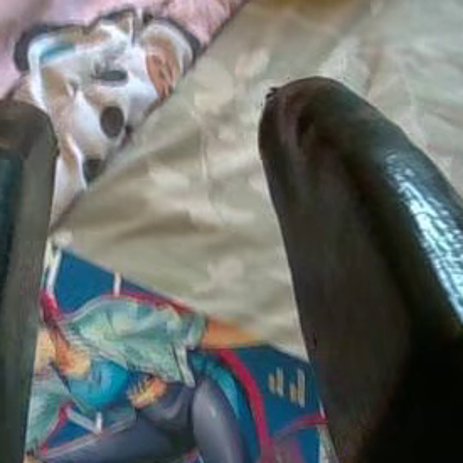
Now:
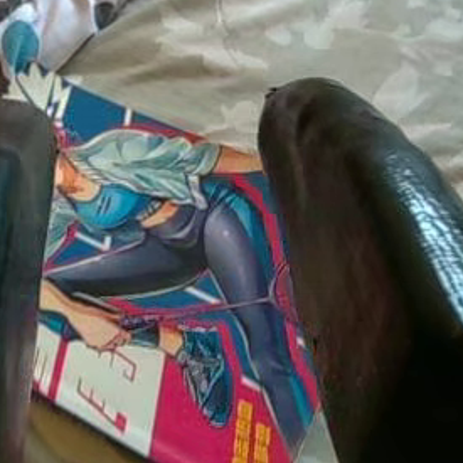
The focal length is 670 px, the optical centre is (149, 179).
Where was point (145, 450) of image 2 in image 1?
out of view
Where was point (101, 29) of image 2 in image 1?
[90, 184]
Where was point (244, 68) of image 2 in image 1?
[230, 223]
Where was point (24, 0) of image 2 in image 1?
hidden
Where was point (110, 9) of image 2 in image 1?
[98, 164]
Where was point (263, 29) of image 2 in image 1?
[247, 178]
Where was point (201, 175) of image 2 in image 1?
[188, 349]
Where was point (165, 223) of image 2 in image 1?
[155, 402]
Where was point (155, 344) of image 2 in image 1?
out of view
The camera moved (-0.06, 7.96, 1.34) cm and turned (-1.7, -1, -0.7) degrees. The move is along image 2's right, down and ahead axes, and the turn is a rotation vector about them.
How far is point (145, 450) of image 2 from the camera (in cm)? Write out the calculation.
Same point in image 1: out of view, so can't triangulate
Depth by eye ~ 26.8 cm
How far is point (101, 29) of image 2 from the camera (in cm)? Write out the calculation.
Same point in image 1: (90, 184)
Lens distortion: small
Without the rotation = (90, 184) rotated by (1.7, 1, 0.7) degrees = (102, 163)
Parallax in y = 163 - 29 = 134 px
Pixels from centre = 163 - 179 = -16 px
Depth = (focal length * move down - pixels from centre * move ahead) / parallax = (670 * 7.96 - (-16) * 1.34) / 134 = (5333.2 - (-21.44)) / 134 = 5354.64 / 134 = 40.0 cm
